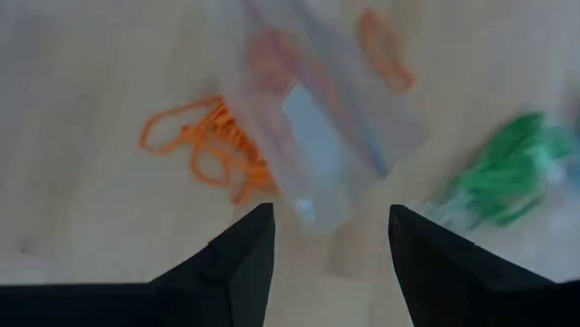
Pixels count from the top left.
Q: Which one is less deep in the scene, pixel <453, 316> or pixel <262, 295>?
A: pixel <453, 316>
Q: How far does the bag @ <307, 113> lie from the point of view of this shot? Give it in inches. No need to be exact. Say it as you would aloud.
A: eleven inches
